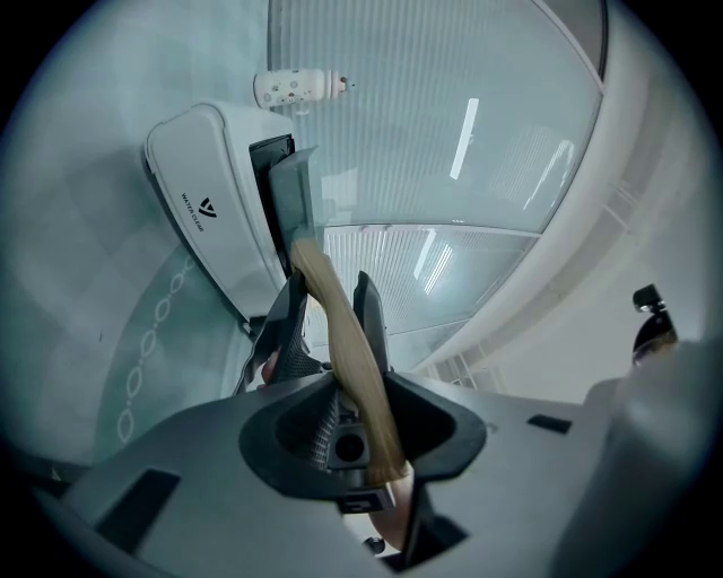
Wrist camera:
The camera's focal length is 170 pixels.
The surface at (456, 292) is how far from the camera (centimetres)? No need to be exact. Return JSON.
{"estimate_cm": 122}

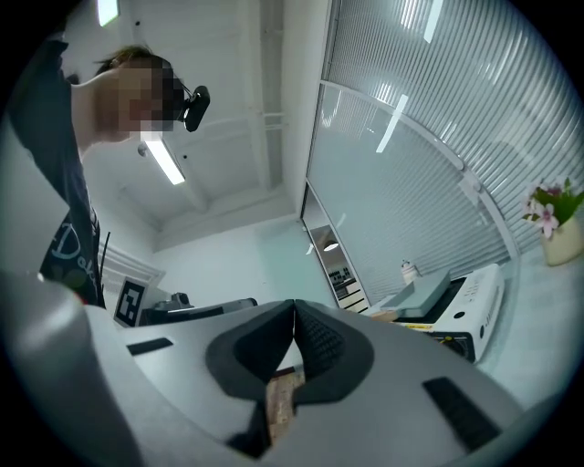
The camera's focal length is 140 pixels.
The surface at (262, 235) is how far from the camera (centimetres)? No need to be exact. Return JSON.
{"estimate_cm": 246}

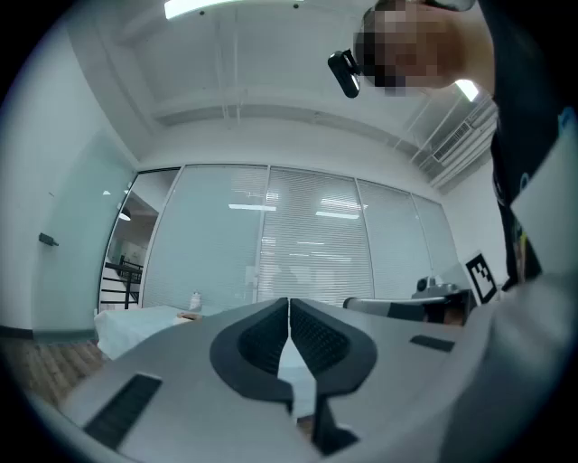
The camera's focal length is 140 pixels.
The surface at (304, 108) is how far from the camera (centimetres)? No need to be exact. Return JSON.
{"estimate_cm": 157}

